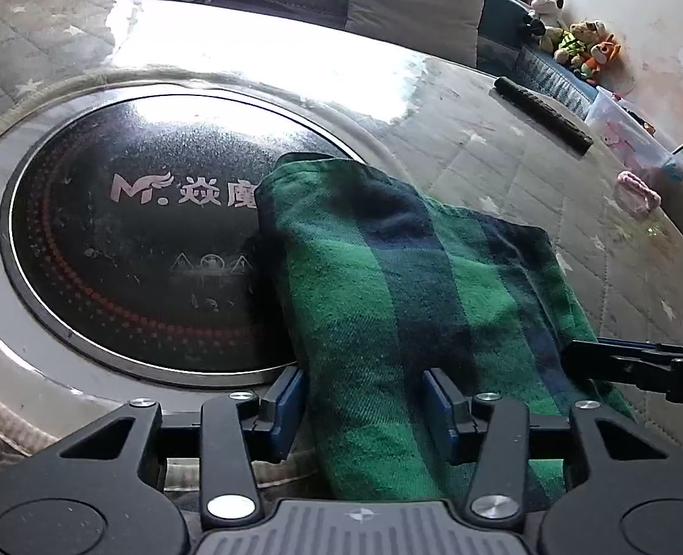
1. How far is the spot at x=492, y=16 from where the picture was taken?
172.8 cm
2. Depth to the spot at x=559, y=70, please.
166.4 cm
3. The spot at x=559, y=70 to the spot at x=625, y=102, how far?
33.7 cm
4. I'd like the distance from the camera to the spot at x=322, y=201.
19.2 cm
